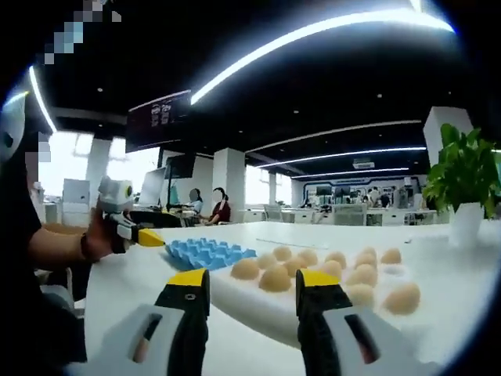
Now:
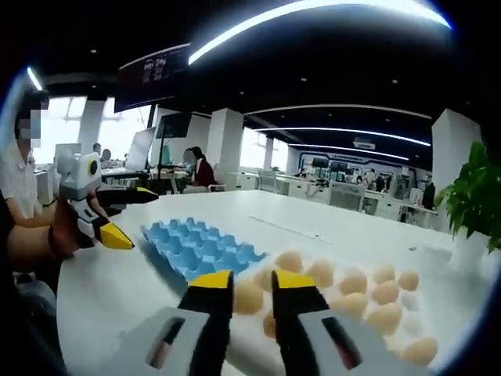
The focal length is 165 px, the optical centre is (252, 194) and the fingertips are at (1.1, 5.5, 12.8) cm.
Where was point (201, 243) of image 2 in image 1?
[213, 249]
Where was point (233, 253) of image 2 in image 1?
[239, 254]
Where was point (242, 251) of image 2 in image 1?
[246, 253]
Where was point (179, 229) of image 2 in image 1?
[195, 243]
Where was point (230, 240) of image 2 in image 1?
[237, 247]
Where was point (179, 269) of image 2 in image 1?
[197, 263]
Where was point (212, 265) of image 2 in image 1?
[223, 261]
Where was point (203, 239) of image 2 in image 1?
[214, 248]
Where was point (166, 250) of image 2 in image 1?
[186, 254]
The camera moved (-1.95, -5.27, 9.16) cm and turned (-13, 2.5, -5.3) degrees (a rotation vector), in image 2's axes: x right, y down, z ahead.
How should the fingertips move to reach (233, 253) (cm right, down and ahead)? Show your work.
Match in image 1: (239, 254)
Lens distortion: small
Corrected for the turn = (239, 254) rotated by (13, -2.5, 5.3) degrees = (229, 213)
Disparity in y = 213 - 253 = -40 px
Pixels from centre = 213 - 194 = 19 px
Depth = (focal length · move down - pixels from centre · move ahead) / disparity = (165 · (-5.27) - 19 · 9.16) / (-40) = (-869.55 - 174.04) / (-40) = -1043.59 / (-40) = 26.1 cm
Right of the camera ≈ -3.2 cm
Down from the camera ≈ 9.8 cm
Offset = (right, down, depth) - fingertips = (-3.2, 9.8, 26.1) - (1.1, 5.5, 12.8) = (-4.3, 4.3, 13.3) cm
Would the fingertips close on that exact spot? no
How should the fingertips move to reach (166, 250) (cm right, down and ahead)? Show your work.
Match in image 1: (186, 254)
Lens distortion: noticeable, but triangulation still works here
Corrected for the turn = (186, 254) rotated by (13, -2.5, 5.3) degrees = (178, 209)
Disparity in y = 209 - 250 = -41 px
Pixels from centre = 209 - 194 = 15 px
Depth = (focal length · move down - pixels from centre · move ahead) / disparity = (165 · (-5.27) - 15 · 9.16) / (-41) = (-869.55 - 137.4) / (-41) = -1006.95 / (-41) = 24.6 cm
Right of the camera ≈ -15.0 cm
Down from the camera ≈ 9.7 cm
Offset = (right, down, depth) - fingertips = (-15.0, 9.7, 24.6) - (1.1, 5.5, 12.8) = (-16.1, 4.2, 11.8) cm
Would the fingertips close on that exact spot? no
